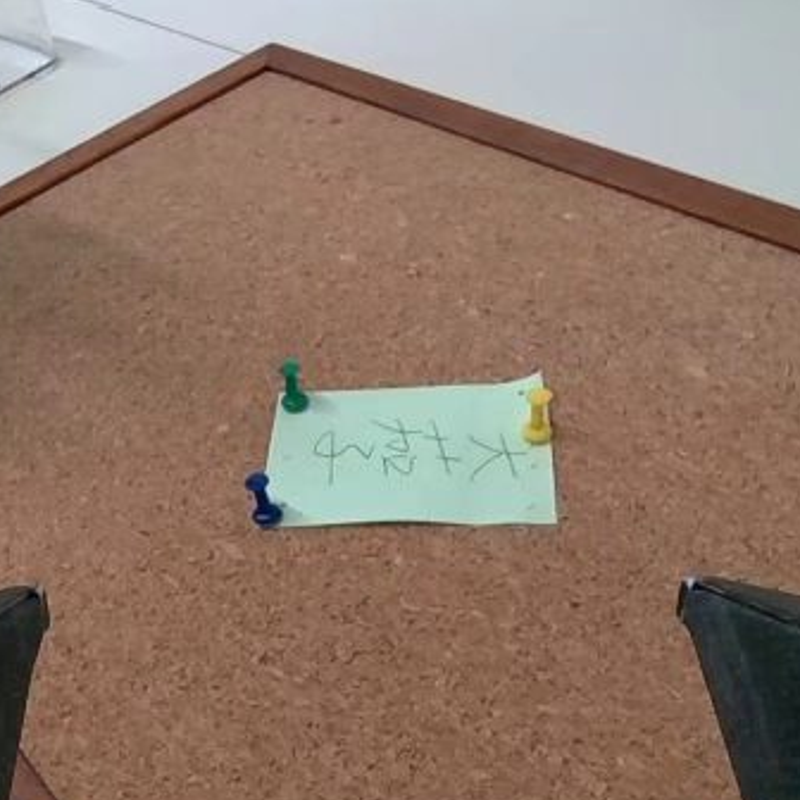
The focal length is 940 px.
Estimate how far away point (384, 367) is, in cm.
27.4
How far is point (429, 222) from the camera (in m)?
0.319
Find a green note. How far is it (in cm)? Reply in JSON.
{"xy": [415, 455], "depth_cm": 24.6}
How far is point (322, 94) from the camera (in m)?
0.398
